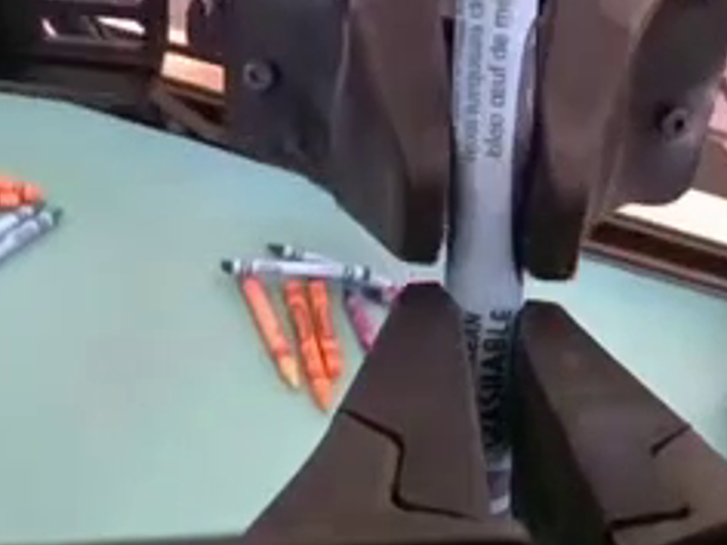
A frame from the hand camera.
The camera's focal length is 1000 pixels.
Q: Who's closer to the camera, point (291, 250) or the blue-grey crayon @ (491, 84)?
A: The closer one is the blue-grey crayon @ (491, 84).
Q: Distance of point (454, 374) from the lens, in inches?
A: It's 3.4 inches away.
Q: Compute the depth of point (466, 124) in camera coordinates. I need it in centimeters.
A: Estimated at 10.5 centimeters.
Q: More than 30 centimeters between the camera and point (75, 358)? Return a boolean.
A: true
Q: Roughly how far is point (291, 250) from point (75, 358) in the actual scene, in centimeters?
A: I'd say 14.7 centimeters.
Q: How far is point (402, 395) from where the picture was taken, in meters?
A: The camera is 0.083 meters from point (402, 395).
